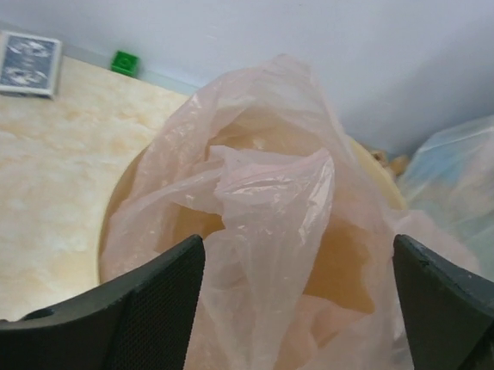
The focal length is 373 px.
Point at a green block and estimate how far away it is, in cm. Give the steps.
Location: (125, 63)
Edge pixels: (112, 59), (139, 68)
Size in pixels = √((139 - 112)² + (68 - 59)²) = 28 px
True size ≈ 3.9 cm
Depth = focal length · true size / size in pixels = 373 · 3.9 / 28 = 52.0 cm
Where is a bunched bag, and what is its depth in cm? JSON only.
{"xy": [272, 205], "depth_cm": 15.8}
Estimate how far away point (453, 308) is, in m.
0.090
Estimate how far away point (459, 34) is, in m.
0.459
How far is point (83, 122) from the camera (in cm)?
49.3
